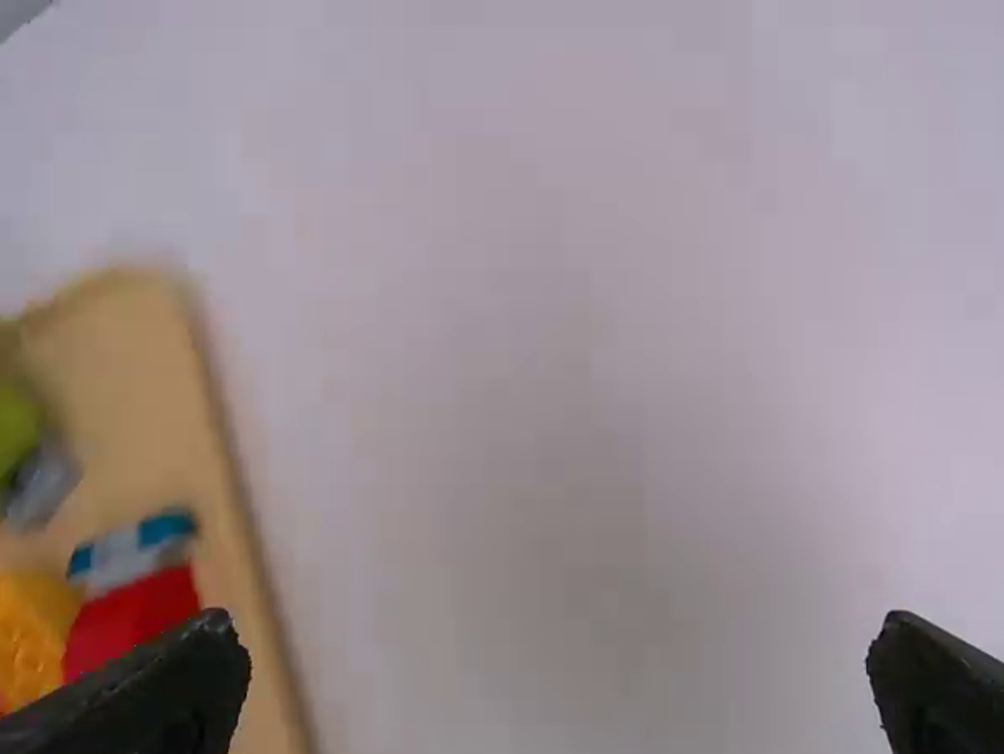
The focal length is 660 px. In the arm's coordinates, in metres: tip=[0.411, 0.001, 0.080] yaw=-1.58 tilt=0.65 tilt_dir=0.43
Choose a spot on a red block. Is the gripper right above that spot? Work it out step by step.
Red block: pixel (136, 620)
Spot straight below the gripper: (664, 564)
Gap right in the picture ≈ -0.165 m
Gap up in the picture ≈ -0.020 m
Picture right, in the arm's axes = (cos(yaw), sin(yaw)) = (cos(-1.58), sin(-1.58)) = (-0.009, -1.000)
Picture up, in the arm's axes = (-sin(yaw), cos(yaw)) = (1.000, -0.009)
Move = gap right * picture right + gap up * picture up = -0.165 * (-0.009, -1.000) + (-0.020) * (1.000, -0.009) = (-0.019, 0.165) m
New position = tip + move = (0.411, 0.001) + (-0.019, 0.165) = (0.392, 0.166) m
Distance to move = sqrt((-0.019)^2 + 0.165^2) = 0.166 m
Lined up (within 0.02 m)? 0.166 >= 0.02, so no
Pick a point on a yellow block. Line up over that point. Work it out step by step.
Yellow block: pixel (31, 638)
Spot straight below the gripper: (664, 564)
Gap right in the picture ≈ -0.210 m
Gap up in the picture ≈ -0.028 m
Picture right, in the arm's axes = (cos(yaw), sin(yaw)) = (cos(-1.58), sin(-1.58)) = (-0.009, -1.000)
Picture up, in the arm's axes = (-sin(yaw), cos(yaw)) = (1.000, -0.009)
Move = gap right * picture right + gap up * picture up = -0.210 * (-0.009, -1.000) + (-0.028) * (1.000, -0.009) = (-0.026, 0.210) m
New position = tip + move = (0.411, 0.001) + (-0.026, 0.210) = (0.385, 0.211) m
Distance to move = sqrt((-0.026)^2 + 0.210^2) = 0.212 m
Lined up to begin with (within 0.02 m)? 0.212 >= 0.02, so no
